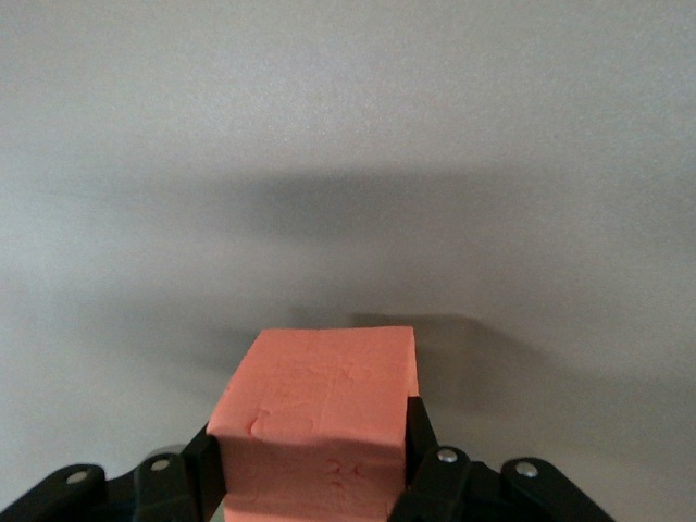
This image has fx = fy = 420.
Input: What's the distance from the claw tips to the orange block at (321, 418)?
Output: 36 mm away.
